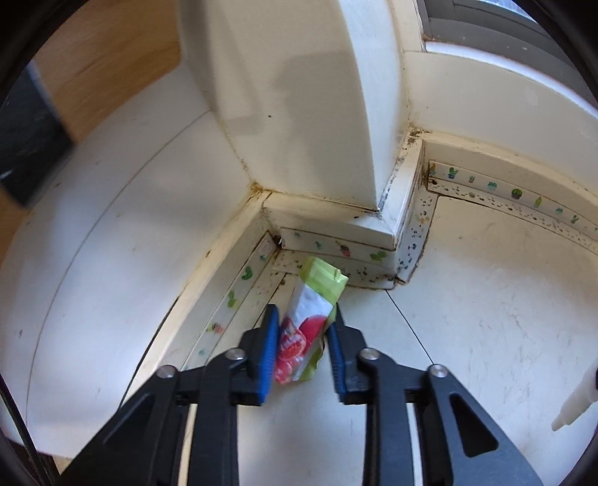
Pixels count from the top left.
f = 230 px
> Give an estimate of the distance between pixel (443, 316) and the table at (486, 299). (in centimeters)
roughly 4.3 centimeters
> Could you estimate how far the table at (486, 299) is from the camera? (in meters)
Its depth is about 0.136 meters.
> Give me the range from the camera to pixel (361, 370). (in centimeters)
The depth is 7.5 centimeters.
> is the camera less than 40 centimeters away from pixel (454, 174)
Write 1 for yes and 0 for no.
1
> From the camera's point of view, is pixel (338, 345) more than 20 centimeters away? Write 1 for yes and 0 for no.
0
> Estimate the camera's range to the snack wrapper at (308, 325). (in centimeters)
About 10.3 centimeters.
